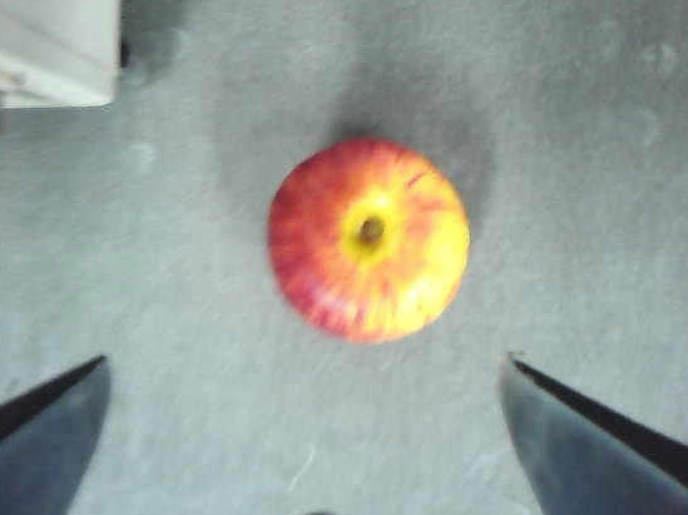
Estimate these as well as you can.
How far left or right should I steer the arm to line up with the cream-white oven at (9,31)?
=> 8.9 centimeters to the left
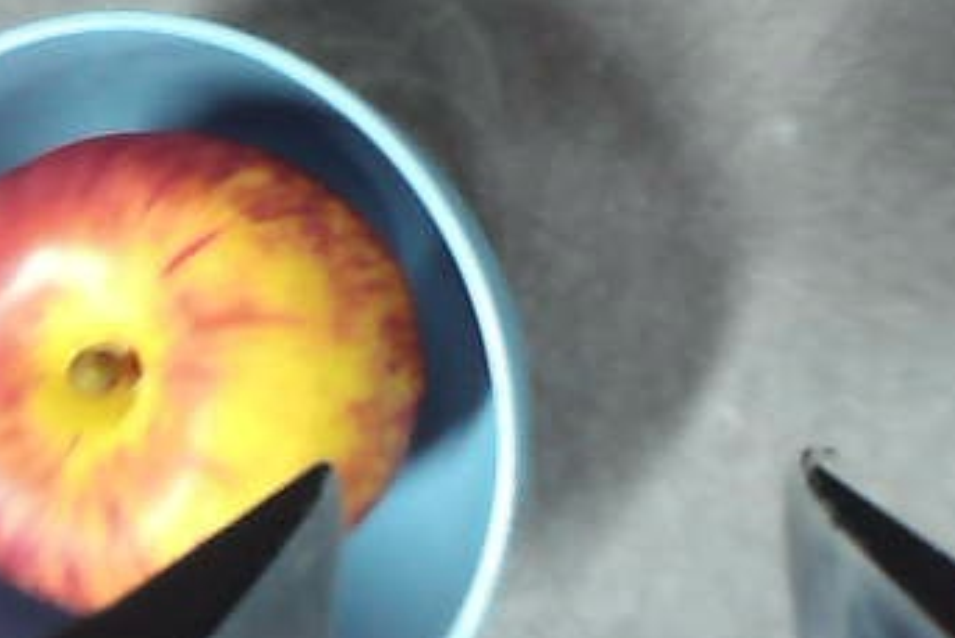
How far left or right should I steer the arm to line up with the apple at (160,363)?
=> 5.8 centimeters to the left
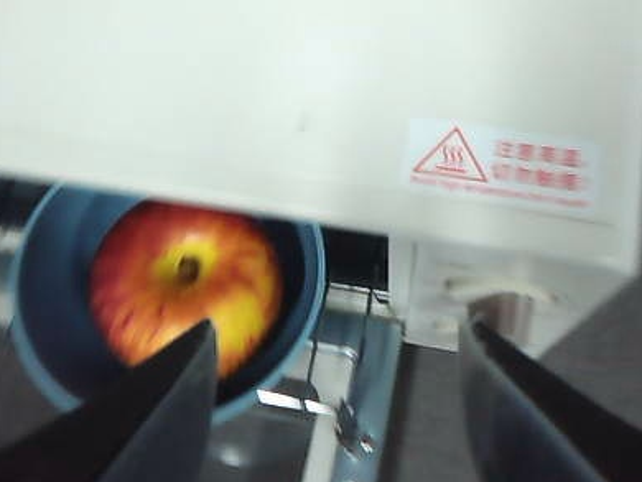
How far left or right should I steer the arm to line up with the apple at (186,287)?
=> 5.6 centimeters to the left
